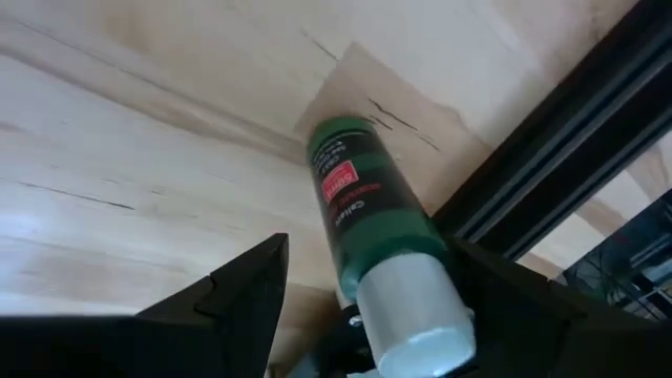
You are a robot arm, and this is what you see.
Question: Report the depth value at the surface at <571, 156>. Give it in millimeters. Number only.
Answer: 205

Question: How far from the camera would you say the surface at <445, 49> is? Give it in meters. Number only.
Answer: 0.146

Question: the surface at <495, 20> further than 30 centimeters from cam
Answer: No.

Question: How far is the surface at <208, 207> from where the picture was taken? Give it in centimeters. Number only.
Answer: 15.9

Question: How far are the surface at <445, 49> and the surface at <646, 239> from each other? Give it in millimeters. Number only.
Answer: 2395

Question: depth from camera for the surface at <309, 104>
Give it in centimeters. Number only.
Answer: 14.3

